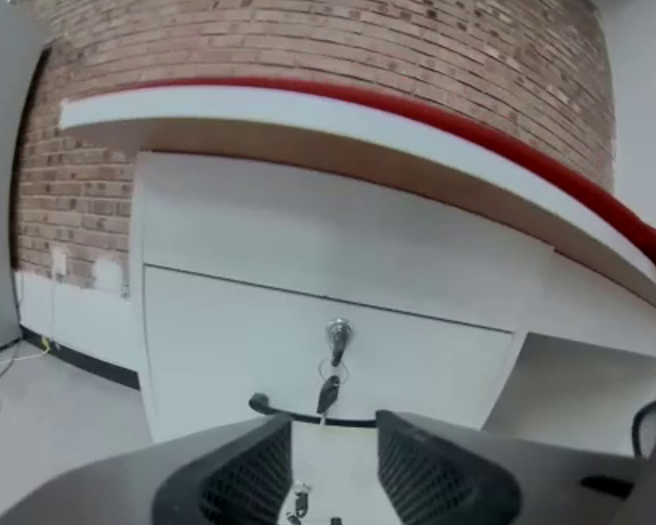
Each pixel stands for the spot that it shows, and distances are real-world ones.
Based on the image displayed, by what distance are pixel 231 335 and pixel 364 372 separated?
103 mm

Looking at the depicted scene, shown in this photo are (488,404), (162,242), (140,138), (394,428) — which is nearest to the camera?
(394,428)

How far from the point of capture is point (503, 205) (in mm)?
119

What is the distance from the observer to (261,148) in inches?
4.86

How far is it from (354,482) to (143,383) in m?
0.23

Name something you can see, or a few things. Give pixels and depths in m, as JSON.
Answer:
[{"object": "drawer", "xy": [215, 341], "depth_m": 0.164}]

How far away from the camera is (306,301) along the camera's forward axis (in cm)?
16.0

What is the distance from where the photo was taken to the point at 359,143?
9.5cm

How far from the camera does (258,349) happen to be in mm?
165

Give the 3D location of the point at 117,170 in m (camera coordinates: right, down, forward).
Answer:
(-0.720, -0.342, 0.674)

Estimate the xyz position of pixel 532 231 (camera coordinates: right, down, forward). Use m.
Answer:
(0.149, -0.027, 0.149)

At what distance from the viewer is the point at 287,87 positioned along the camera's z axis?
0.09 meters

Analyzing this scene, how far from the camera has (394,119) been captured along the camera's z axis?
0.291 feet

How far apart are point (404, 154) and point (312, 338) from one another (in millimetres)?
127

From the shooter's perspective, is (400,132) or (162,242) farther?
(162,242)

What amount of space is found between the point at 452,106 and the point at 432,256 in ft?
2.64

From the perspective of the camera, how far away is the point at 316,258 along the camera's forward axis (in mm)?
156
